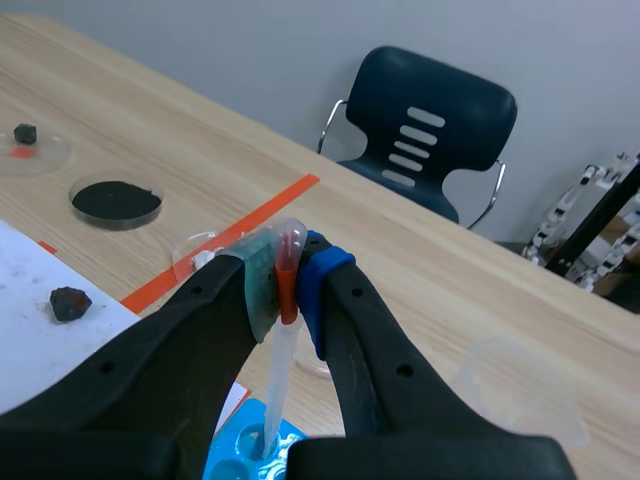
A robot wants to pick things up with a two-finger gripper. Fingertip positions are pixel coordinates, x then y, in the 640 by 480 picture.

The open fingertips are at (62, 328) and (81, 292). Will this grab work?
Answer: Yes

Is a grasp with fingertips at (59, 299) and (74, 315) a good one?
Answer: No

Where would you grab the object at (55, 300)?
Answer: [[48, 291], [86, 323]]

